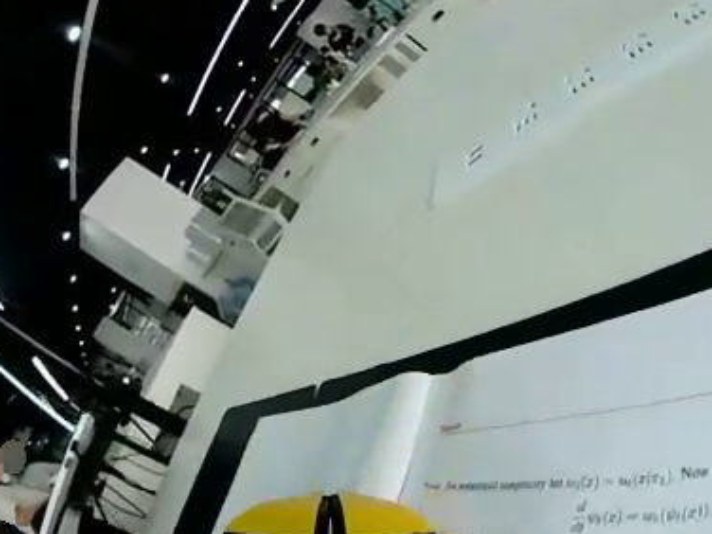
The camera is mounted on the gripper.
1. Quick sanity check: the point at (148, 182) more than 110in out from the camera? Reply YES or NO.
YES
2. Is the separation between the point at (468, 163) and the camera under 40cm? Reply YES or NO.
YES
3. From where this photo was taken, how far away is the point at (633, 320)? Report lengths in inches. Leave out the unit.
2.9
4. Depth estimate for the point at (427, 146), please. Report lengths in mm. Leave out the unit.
314
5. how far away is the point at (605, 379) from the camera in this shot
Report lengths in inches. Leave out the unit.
2.8
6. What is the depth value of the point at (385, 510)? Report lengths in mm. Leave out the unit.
89
